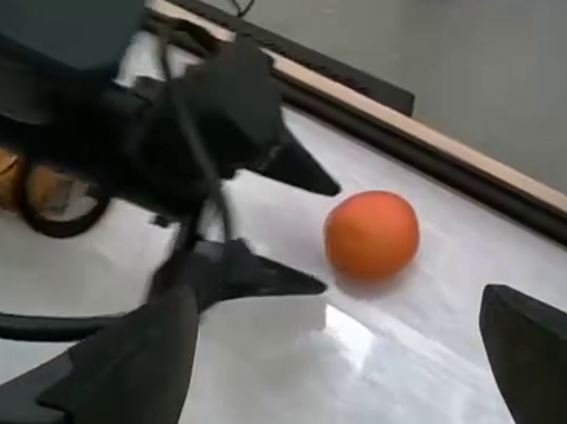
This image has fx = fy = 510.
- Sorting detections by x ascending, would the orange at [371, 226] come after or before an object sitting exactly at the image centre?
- after
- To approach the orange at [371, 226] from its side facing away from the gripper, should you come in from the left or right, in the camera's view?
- right
